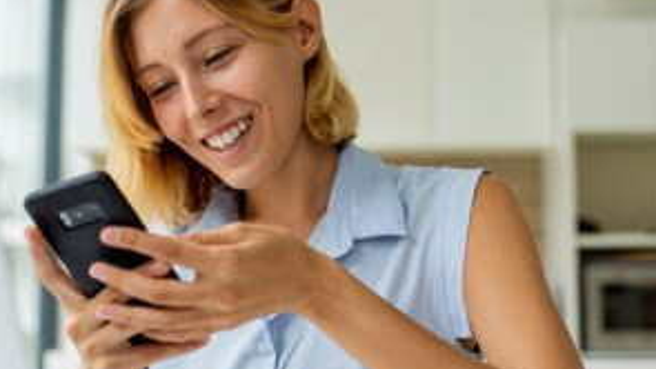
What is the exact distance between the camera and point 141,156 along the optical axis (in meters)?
1.59

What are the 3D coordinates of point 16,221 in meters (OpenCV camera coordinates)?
(-1.10, 0.13, 4.28)

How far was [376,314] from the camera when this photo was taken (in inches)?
42.5

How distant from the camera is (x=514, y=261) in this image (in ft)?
4.49

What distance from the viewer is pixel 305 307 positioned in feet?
3.46

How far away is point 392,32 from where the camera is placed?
15.5 ft

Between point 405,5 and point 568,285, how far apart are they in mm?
1239

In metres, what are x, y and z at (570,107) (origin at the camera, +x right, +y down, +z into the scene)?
(0.88, -0.28, 4.46)

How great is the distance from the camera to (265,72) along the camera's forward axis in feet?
4.67

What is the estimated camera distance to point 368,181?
1.54 metres

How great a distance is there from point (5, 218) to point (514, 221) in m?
3.23

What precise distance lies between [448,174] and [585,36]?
3.16 metres

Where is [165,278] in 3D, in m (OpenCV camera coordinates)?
(-0.14, 0.08, 1.02)

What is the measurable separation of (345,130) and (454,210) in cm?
25

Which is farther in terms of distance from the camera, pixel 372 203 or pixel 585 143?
pixel 585 143

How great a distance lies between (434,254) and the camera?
1440 mm

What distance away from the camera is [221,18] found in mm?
1387

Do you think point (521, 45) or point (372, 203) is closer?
point (372, 203)

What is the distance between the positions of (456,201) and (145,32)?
41 cm

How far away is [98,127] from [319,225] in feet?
10.6

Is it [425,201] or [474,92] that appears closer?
[425,201]
